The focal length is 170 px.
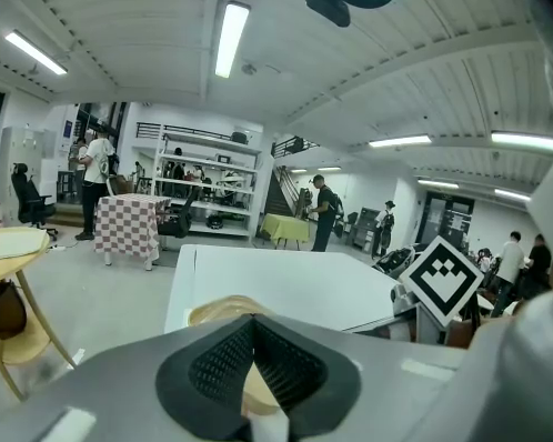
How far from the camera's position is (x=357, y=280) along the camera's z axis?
22.03 inches

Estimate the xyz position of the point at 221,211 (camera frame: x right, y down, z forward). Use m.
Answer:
(-1.252, -0.228, 3.688)

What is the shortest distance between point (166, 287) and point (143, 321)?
1.594 feet

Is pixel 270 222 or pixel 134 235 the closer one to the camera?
pixel 134 235

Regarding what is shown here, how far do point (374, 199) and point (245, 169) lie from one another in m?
3.98

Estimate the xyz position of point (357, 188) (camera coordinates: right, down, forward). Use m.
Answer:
(2.624, -1.079, 5.266)

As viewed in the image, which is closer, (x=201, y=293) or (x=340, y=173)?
(x=201, y=293)

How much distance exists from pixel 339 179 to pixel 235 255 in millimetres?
5926

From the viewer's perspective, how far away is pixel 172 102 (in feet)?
8.86

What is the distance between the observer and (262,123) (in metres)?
3.55

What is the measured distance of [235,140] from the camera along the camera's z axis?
116.53 inches

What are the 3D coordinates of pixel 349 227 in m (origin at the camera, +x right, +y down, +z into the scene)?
(2.464, 0.184, 5.529)

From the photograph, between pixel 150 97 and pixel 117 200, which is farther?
pixel 150 97

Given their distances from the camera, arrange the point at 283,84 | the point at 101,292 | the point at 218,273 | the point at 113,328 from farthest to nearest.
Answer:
1. the point at 283,84
2. the point at 101,292
3. the point at 113,328
4. the point at 218,273

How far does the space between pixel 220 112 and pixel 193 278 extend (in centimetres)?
387.5

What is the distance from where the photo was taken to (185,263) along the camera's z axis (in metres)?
0.40

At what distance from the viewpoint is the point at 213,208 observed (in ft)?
9.74

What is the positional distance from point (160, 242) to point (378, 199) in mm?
5535

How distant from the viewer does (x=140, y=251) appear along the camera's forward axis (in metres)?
1.36

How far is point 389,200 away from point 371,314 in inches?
205.42

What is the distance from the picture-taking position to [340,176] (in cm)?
570.4

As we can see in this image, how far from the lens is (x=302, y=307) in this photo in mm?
352

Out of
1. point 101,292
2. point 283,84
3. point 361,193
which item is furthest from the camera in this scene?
point 361,193
